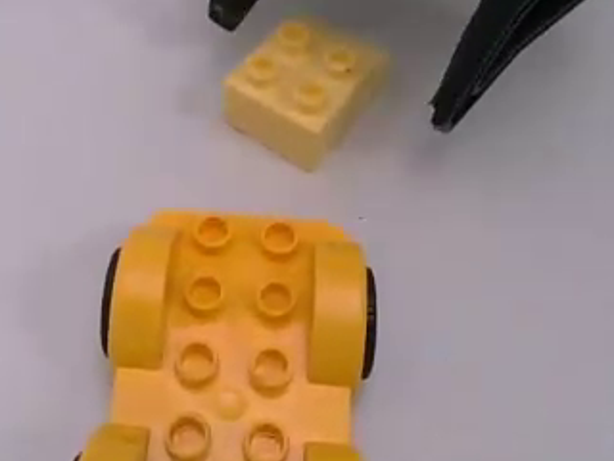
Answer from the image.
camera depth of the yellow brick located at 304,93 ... 206 mm
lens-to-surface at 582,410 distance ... 191 mm
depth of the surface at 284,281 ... 173 mm
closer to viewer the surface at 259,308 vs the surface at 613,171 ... the surface at 259,308
